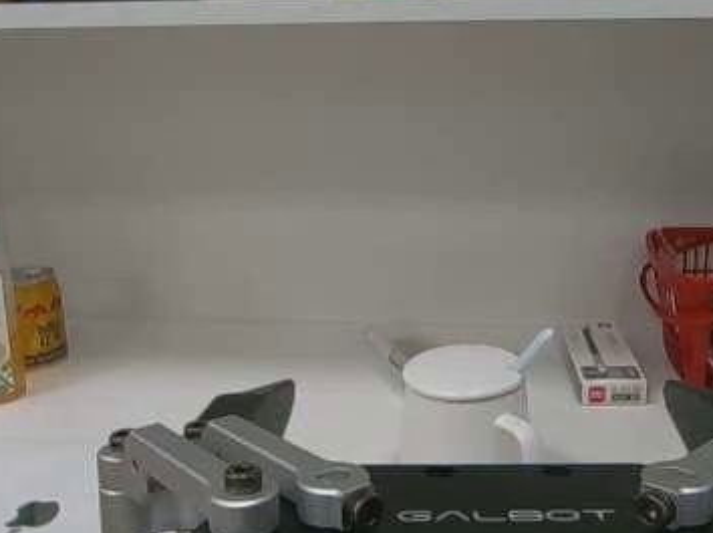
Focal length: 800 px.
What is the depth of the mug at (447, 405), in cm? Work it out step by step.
Real span ≈ 8.1 cm
Edges: (403, 405), (526, 405)
Apparent span = 526 - 403 = 123 px
Distance from the camera = focal length × real span / apparent span = 800 × 8.1 / 123 = 52.7 cm
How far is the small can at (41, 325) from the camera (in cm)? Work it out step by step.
Real span ≈ 9.3 cm
Edges: (37, 269), (44, 363)
Apparent span = √((44 - 37)² + (363 - 269)²) = 94 px
Distance from the camera = focal length × real span / apparent span = 800 × 9.3 / 94 = 79.1 cm
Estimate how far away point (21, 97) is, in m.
0.862
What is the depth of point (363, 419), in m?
0.673
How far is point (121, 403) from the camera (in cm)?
71.0
